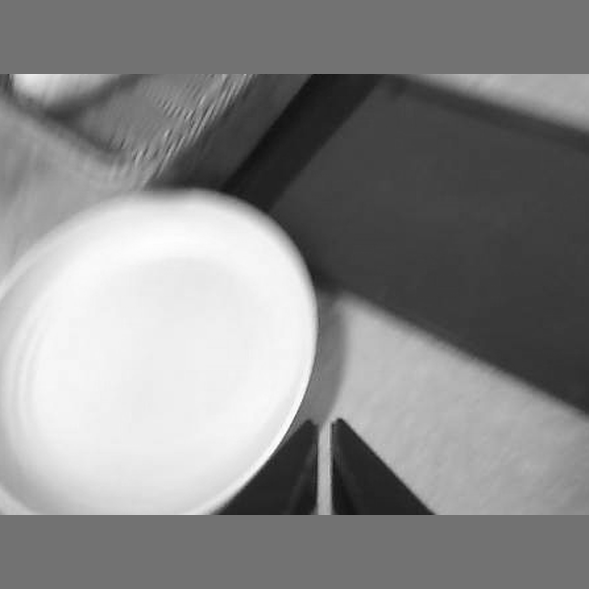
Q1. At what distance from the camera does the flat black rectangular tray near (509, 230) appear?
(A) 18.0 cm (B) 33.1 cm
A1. B

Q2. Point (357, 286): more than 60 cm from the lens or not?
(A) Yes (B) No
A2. B

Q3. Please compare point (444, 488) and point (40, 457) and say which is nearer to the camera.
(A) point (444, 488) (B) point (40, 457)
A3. A

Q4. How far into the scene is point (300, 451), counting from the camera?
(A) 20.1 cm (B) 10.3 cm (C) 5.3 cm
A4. B

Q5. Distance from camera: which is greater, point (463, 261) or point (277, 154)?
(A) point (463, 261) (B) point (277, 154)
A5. B

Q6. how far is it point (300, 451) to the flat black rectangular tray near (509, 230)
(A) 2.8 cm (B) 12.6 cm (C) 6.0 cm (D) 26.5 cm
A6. D

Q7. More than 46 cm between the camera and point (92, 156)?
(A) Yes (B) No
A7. B

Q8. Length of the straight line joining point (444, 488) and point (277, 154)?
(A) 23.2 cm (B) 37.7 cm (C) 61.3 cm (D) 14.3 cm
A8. A

